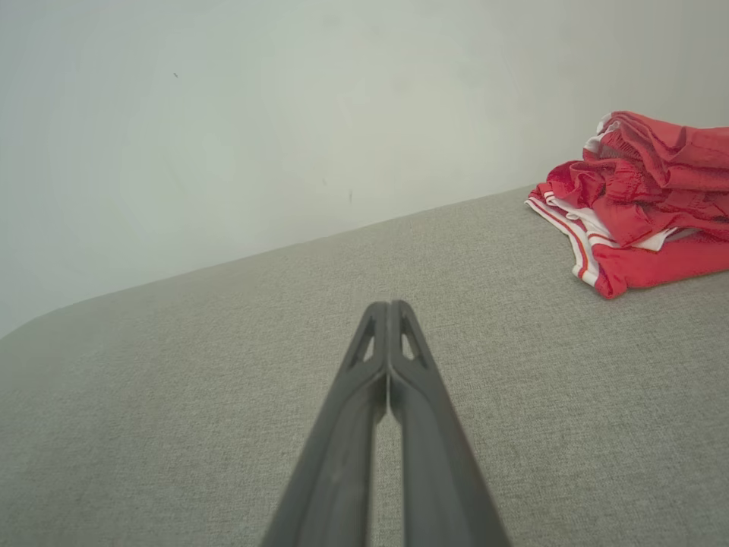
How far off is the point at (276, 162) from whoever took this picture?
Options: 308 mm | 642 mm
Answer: 642 mm
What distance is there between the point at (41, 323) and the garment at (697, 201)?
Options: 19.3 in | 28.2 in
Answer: 28.2 in
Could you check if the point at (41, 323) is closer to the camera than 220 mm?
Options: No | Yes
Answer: No
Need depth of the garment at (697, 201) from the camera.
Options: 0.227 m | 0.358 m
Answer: 0.227 m
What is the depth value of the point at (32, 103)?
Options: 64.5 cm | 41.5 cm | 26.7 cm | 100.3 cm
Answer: 64.5 cm
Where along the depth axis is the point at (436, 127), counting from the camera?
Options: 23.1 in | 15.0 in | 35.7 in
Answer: 23.1 in
